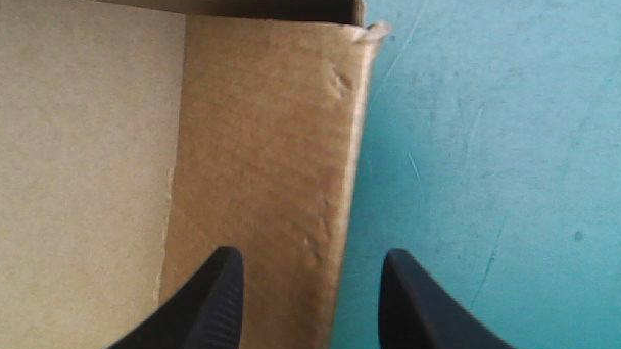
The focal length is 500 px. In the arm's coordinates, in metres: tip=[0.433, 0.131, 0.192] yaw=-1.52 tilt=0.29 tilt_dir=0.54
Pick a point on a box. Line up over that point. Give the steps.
Box: pixel (174, 98)
Going straight down, the gripper lands at: (310, 284)
Error right in the image ≈ -0.074 m
Error up in the image ≈ 0.044 m
Image right, in the arm's axes = (cos(yaw), sin(yaw)) = (cos(-1.52), sin(-1.52)) = (0.051, -0.999)
Image up, in the arm's axes = (-sin(yaw), cos(yaw)) = (0.999, 0.051)
Move = error right × image right + error up × image up = -0.074 × (0.051, -0.999) + 0.044 × (0.999, 0.051) = (0.040, 0.076) m
New position = tip + move = (0.433, 0.131) + (0.040, 0.076) = (0.473, 0.207) m
Length of the move = √(0.040² + 0.076²) = 0.086 m
Lined up before moving (within 0.02 m)? 0.086 ≥ 0.02, so no
